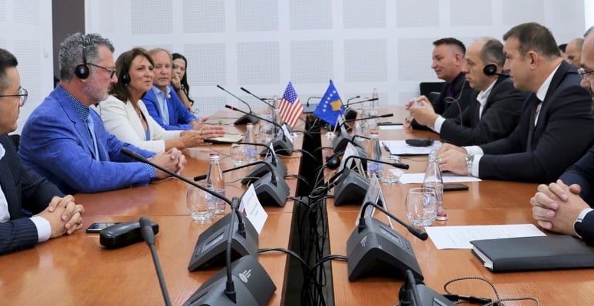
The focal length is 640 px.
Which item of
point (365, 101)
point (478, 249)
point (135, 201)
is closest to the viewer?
point (478, 249)

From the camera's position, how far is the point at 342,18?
26.8ft

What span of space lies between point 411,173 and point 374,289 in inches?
53.3

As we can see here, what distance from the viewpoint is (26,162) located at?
2.58 m

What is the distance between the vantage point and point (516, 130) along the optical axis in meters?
3.14

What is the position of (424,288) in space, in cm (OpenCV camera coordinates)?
(23, 24, 114)

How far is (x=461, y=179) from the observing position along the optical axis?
257 cm

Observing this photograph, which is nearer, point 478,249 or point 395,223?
point 478,249

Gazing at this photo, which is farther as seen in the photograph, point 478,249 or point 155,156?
point 155,156

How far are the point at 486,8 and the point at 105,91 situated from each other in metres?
6.41

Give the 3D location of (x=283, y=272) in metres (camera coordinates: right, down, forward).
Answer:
(-0.03, 0.28, 1.49)

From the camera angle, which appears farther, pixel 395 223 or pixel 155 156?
pixel 155 156

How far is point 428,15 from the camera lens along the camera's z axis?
8118mm

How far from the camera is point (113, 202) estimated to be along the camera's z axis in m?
2.34

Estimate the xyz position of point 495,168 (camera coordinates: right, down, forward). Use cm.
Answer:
(80, 6, 256)

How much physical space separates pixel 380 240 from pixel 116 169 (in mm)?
1424

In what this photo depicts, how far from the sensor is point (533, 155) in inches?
100

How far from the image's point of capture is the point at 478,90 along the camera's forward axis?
450cm

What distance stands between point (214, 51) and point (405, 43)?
8.08ft

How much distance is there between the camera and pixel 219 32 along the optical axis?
826cm

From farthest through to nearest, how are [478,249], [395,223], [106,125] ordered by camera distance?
1. [106,125]
2. [395,223]
3. [478,249]

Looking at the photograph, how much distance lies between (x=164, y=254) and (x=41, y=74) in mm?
5073

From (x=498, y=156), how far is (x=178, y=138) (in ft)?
5.80
